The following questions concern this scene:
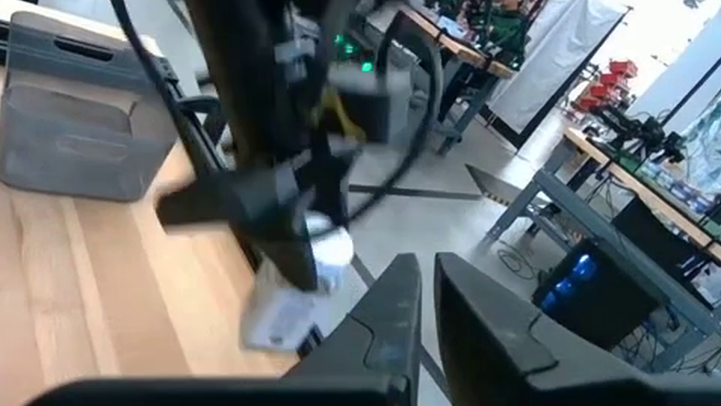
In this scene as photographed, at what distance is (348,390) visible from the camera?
0.036 metres

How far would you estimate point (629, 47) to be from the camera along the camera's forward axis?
181.13 inches

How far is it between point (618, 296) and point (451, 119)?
6.748ft

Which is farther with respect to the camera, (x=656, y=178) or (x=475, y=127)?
(x=475, y=127)

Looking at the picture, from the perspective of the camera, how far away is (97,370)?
0.349 m

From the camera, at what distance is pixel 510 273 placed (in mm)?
3001

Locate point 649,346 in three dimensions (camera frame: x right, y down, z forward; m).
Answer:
(1.698, 0.844, 2.847)

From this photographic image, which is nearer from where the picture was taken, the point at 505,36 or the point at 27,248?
the point at 27,248

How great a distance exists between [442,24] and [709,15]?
271.6 cm

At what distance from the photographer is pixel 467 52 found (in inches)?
126.69

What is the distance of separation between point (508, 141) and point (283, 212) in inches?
209.10

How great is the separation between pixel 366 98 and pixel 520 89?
16.631ft

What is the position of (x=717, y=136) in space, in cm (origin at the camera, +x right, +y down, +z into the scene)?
(264.0, -49.1, 354.6)

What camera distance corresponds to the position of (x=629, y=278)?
8.256 ft

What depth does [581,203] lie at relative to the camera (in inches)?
112.51

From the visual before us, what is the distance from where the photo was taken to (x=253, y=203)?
24.4 centimetres

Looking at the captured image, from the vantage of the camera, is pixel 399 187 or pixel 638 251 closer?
pixel 638 251

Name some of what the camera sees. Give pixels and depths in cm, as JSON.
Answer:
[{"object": "seated person", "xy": [508, 2], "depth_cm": 358.7}, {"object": "white-capped jar", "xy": [325, 249], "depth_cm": 32.8}, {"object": "wooden bench", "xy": [26, 302], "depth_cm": 36.0}]
